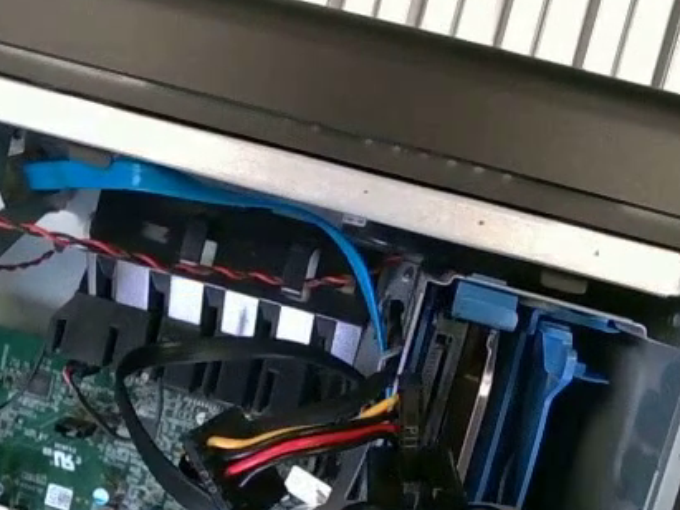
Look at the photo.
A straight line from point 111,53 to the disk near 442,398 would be 12.2 centimeters long.
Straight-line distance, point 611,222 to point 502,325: 3.6 centimeters.
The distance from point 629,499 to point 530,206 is 9.2 centimeters.
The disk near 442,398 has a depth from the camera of 17.4 centimeters.
